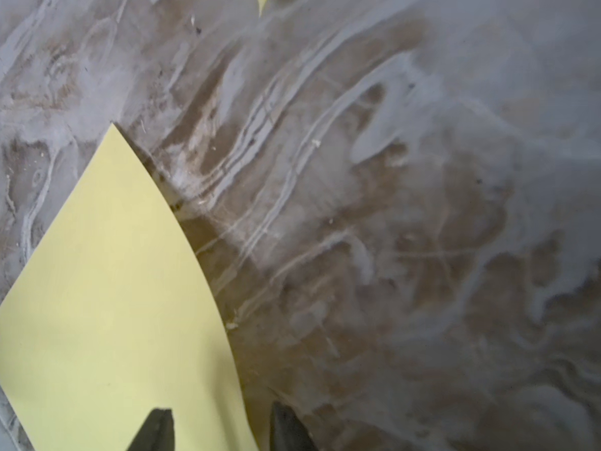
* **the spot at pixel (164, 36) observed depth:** 0.12 metres
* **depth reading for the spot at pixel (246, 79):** 0.12 metres
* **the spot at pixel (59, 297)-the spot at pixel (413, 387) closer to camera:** the spot at pixel (413, 387)
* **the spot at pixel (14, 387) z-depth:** 0.15 metres
